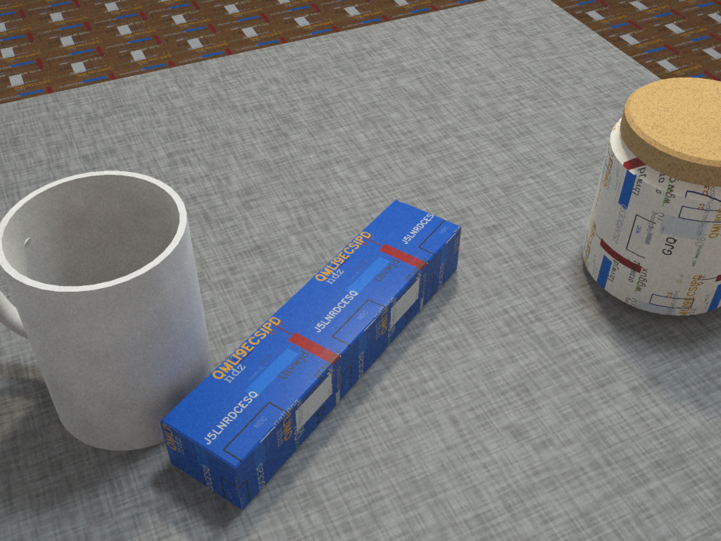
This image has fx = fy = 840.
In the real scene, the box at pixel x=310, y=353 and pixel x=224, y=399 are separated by 46 millimeters, point to point.
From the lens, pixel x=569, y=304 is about 470 millimeters away.
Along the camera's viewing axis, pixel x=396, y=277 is 437 millimeters out.
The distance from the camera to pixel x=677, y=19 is 2399 millimeters.
